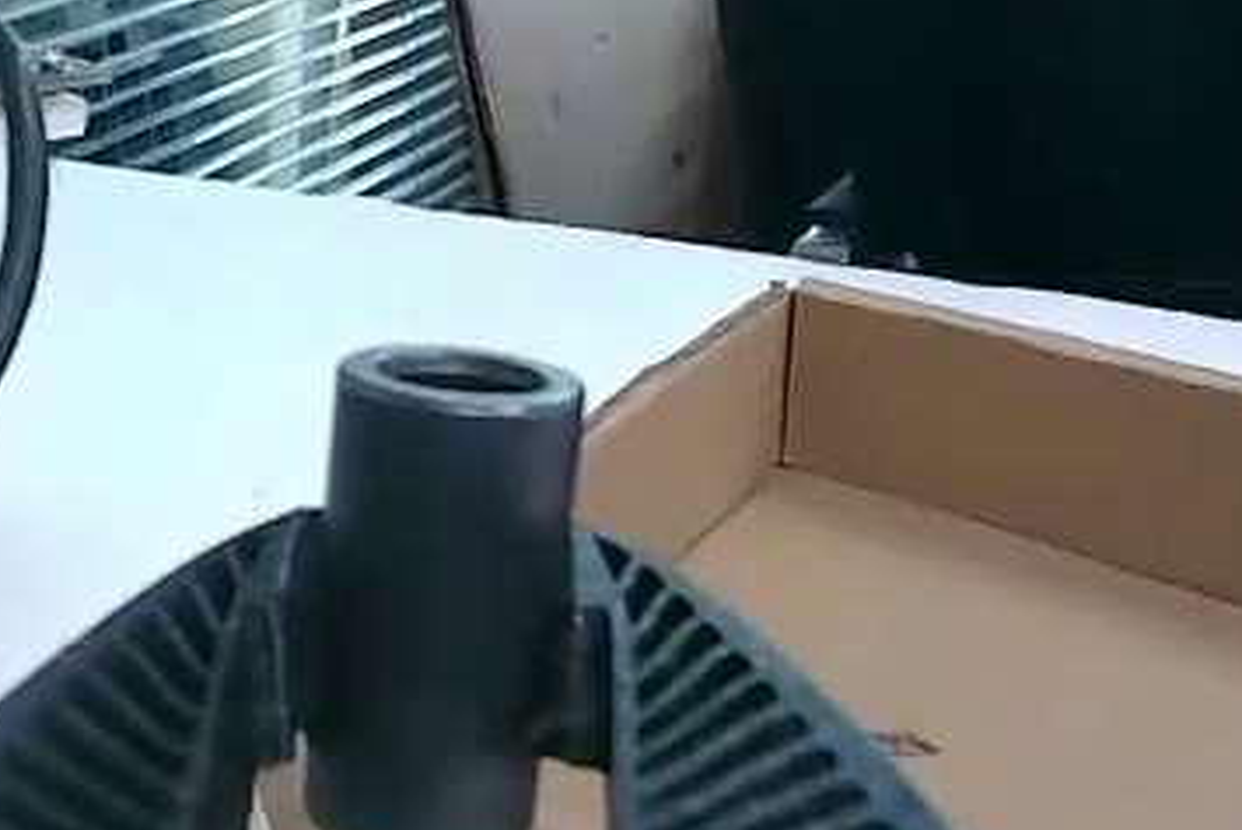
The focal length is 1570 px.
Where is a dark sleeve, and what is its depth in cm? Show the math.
Pixel: (449, 485)
Opposite edges: (318, 597), (577, 615)
Apparent size = sqrt((577 - 318)^2 + (615 - 597)^2) = 260 px
True size ≈ 2.0 cm
Distance from the camera = focal length * true size / apparent size = 1570 * 2.0 / 260 = 12.1 cm
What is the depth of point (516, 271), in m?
0.488
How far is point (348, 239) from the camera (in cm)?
52.4
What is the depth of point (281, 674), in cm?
11.7
